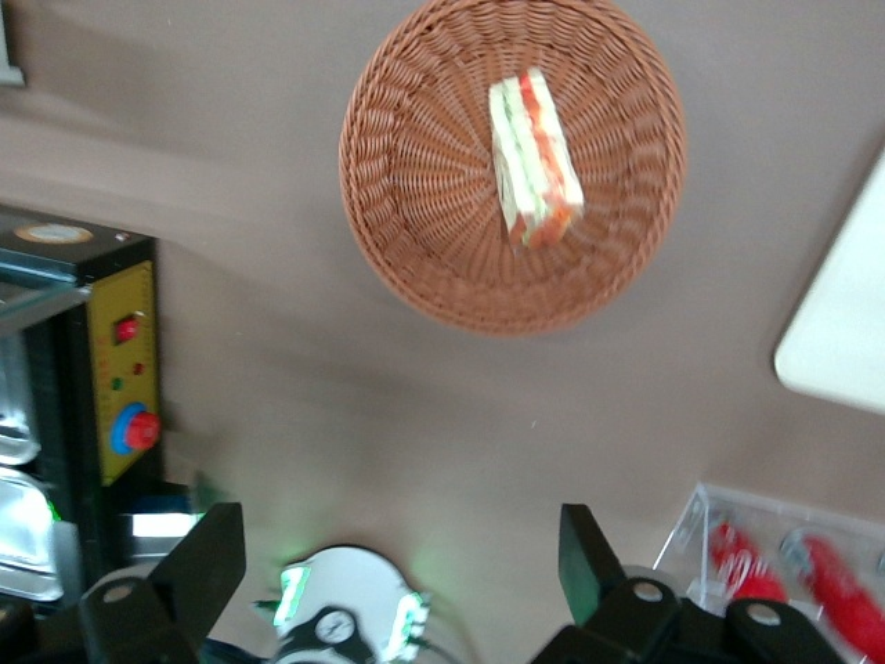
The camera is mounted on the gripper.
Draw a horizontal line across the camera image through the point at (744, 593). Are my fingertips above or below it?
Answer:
Above
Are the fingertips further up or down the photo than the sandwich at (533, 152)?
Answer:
Down
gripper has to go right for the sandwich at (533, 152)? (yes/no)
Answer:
Yes
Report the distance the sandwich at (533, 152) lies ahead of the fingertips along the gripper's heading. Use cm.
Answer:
27.3 cm
